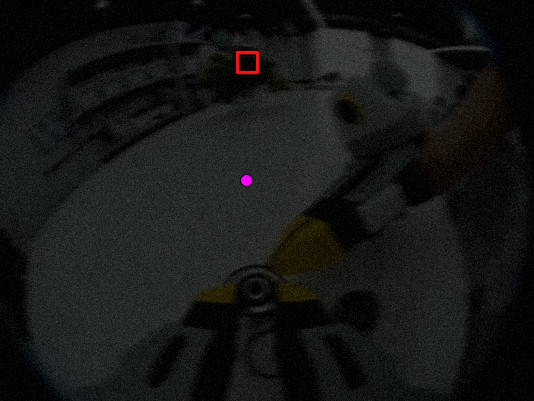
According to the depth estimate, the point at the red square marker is 53.2 centimeters from the camera.
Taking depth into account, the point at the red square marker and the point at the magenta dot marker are 57.8 centimeters apart.
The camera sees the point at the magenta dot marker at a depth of 28.6 centimeters.
